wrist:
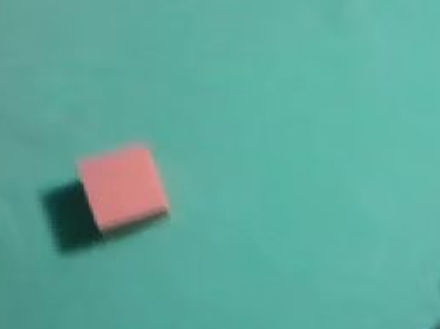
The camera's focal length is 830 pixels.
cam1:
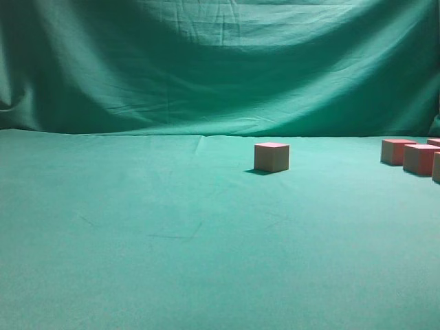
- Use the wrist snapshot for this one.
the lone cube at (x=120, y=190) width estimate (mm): 31
